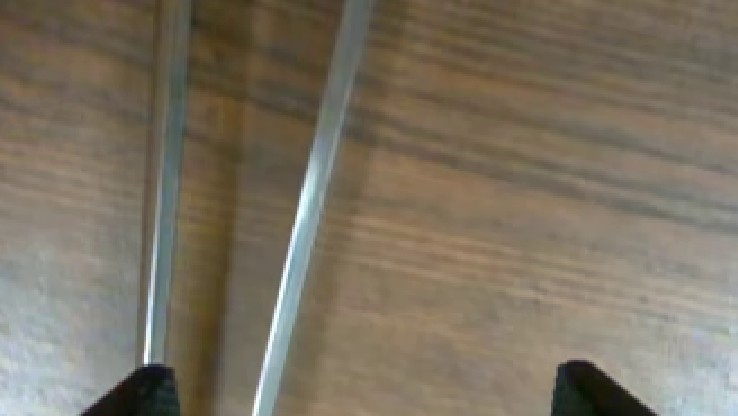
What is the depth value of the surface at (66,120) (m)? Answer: It's 0.144 metres away.
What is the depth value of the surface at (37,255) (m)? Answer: It's 0.154 metres away.
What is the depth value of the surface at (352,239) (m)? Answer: It's 0.148 metres away.
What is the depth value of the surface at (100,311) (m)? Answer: It's 0.158 metres away.
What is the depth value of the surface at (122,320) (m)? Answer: It's 0.158 metres away.
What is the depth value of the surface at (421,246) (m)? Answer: It's 0.148 metres away.
